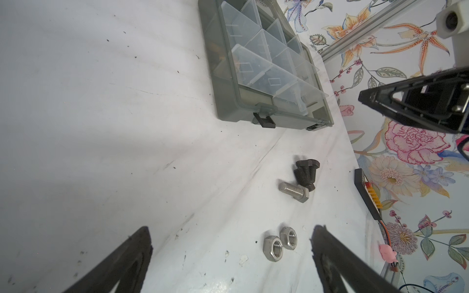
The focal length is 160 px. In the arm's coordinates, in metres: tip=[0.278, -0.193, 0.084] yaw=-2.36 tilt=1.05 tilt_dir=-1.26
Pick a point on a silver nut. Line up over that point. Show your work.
Silver nut: pixel (272, 243)
Going straight down, the gripper lands at: (177, 231)
Gap right in the picture ~ 0.116 m
Gap up in the picture ~ -0.017 m
Picture right, in the arm's axes = (cos(yaw), sin(yaw)) = (cos(-2.36), sin(-2.36)) = (-0.710, -0.704)
Picture up, in the arm's axes = (-sin(yaw), cos(yaw)) = (0.704, -0.710)
Move = gap right * picture right + gap up * picture up = 0.116 * (-0.710, -0.704) + (-0.017) * (0.704, -0.710) = (-0.094, -0.070) m
New position = tip + move = (0.278, -0.193) + (-0.094, -0.070) = (0.184, -0.263) m
Distance to move = sqrt((-0.094)**2 + (-0.070)**2) = 0.117 m
Lined up already (within 0.02 m)? 0.117 >= 0.02, so no
